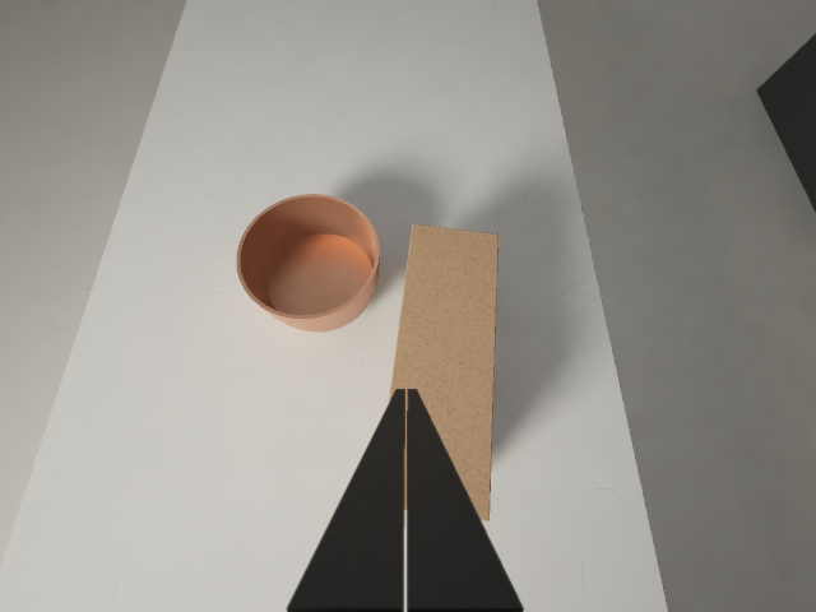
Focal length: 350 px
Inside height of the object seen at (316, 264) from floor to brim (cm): 5.5
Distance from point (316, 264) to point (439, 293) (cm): 15.9
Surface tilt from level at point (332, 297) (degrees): 0
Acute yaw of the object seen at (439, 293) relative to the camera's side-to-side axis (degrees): 83
